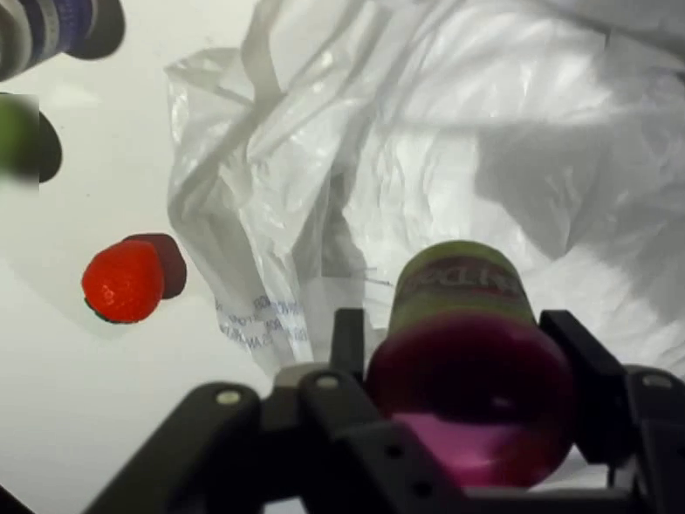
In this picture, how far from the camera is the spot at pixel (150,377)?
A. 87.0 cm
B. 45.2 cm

B.

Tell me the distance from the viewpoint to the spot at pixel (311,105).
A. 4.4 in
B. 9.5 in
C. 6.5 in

B.

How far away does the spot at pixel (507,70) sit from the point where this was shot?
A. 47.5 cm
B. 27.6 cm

B.

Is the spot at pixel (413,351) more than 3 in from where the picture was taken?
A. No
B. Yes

B.

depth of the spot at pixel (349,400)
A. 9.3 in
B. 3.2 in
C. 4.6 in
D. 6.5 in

C.

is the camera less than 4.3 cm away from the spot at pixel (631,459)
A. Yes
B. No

B.

